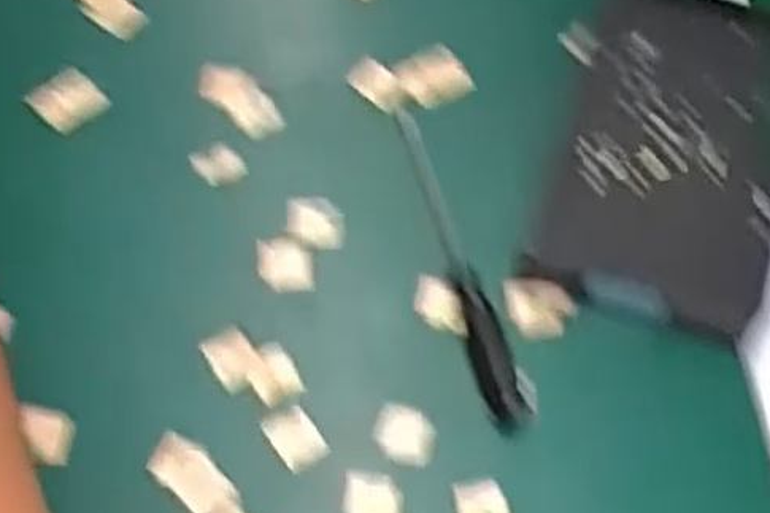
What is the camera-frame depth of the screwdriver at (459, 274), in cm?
44.5
